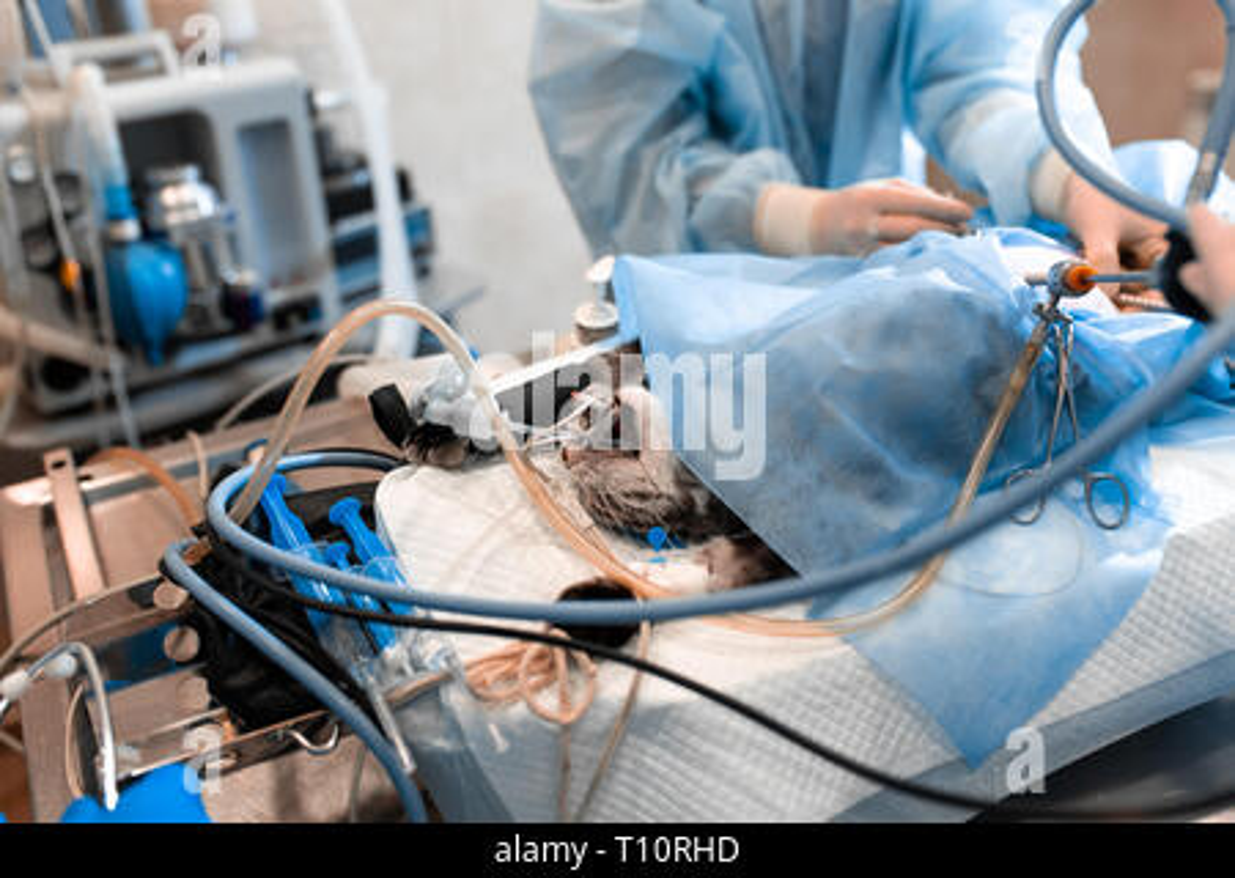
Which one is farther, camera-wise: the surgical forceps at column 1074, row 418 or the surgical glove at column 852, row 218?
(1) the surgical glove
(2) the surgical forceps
1

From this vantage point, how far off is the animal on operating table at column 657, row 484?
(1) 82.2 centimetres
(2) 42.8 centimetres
1

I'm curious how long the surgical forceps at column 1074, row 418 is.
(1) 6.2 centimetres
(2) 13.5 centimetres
2

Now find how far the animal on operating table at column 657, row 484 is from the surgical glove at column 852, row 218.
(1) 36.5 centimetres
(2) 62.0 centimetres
1

